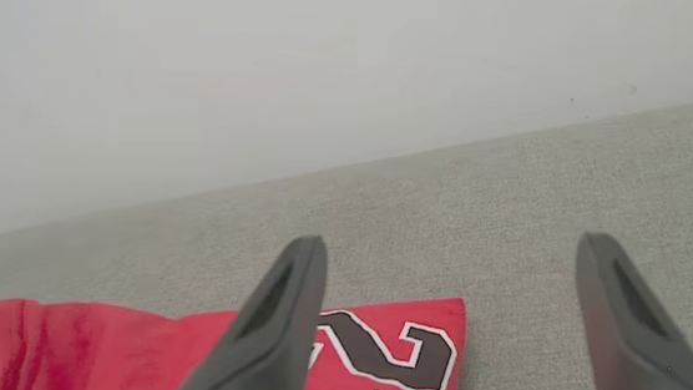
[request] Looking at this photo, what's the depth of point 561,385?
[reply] around 26.0 cm
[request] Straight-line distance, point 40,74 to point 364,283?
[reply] around 55.8 cm
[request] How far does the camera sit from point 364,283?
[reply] around 35.7 cm
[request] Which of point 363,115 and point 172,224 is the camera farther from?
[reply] point 363,115
